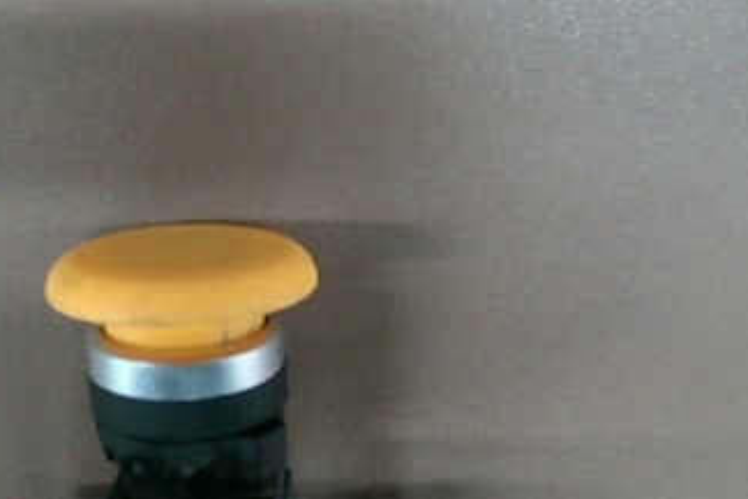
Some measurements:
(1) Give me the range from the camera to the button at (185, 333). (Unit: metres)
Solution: Relative to the camera, the button at (185, 333) sits at a depth of 0.128 metres.
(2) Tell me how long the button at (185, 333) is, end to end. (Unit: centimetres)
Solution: The physical length of the button at (185, 333) comes to roughly 4.0 centimetres.
